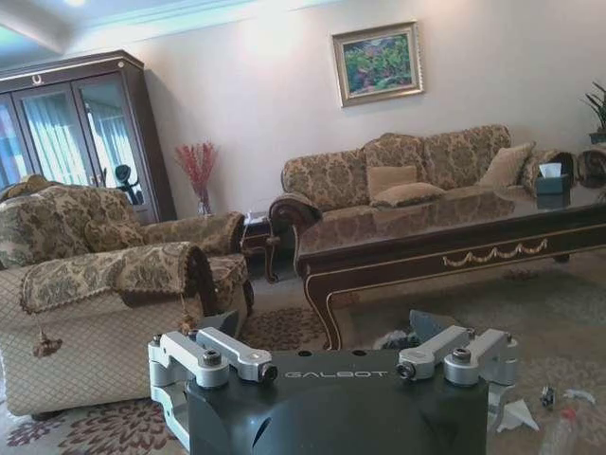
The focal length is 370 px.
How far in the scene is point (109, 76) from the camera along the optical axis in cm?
310.1

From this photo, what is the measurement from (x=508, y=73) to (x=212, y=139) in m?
2.865

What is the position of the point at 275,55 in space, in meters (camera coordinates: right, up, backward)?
(-0.275, 1.646, -3.458)

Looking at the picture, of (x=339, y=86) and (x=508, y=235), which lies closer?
(x=508, y=235)

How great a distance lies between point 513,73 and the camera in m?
3.460

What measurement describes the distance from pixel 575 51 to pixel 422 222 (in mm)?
2991

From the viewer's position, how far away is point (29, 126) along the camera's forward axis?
3.240 metres

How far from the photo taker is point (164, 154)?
11.868 ft

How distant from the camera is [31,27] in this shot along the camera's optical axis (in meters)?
3.082

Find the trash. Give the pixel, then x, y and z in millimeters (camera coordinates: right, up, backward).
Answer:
(547, 397), at (752, -511, -1143)

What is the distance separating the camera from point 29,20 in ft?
10.045

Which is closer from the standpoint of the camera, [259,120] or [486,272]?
[486,272]

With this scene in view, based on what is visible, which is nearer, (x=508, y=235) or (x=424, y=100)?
(x=508, y=235)

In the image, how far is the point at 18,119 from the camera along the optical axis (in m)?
3.200

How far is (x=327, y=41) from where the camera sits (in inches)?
135.23

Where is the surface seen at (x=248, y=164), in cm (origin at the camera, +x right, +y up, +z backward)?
(-54.5, 66.0, -363.2)

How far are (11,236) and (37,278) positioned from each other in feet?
0.735

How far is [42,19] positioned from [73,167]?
4.199 ft
